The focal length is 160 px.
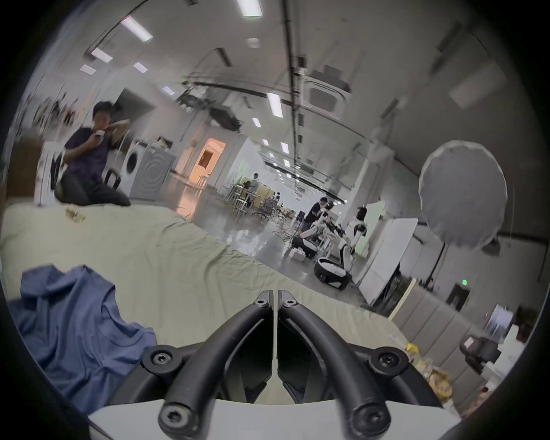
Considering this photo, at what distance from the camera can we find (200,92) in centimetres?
488.6

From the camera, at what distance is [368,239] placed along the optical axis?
11.212ft

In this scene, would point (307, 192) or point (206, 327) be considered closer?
point (206, 327)

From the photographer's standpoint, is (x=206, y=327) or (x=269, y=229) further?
(x=269, y=229)

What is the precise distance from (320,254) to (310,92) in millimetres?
3847

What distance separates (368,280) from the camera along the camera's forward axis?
9.410 feet

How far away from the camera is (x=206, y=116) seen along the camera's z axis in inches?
229.38

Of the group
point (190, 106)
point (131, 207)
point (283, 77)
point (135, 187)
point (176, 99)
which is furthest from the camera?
point (190, 106)

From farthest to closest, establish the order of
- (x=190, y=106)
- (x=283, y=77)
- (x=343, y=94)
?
(x=190, y=106) > (x=283, y=77) > (x=343, y=94)

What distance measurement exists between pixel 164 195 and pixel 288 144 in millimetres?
5847

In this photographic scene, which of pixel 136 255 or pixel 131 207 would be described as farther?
pixel 131 207

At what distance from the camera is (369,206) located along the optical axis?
4158 millimetres

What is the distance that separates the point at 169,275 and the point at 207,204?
13.825ft

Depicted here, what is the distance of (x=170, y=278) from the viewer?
44.9 centimetres

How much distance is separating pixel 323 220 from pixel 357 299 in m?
1.79

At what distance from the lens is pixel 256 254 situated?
8.842 ft

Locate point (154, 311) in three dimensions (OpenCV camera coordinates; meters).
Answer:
(-0.307, 0.229, 0.296)

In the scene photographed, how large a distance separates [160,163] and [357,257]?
4713 millimetres

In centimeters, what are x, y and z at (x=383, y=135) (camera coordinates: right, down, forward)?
(332.2, -261.2, 383.4)

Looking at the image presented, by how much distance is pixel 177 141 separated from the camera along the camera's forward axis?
588.5cm

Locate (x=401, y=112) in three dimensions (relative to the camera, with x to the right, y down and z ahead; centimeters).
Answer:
(304.0, -261.3, 255.3)

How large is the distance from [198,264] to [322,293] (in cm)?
214.7

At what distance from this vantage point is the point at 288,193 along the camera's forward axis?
7.25 m
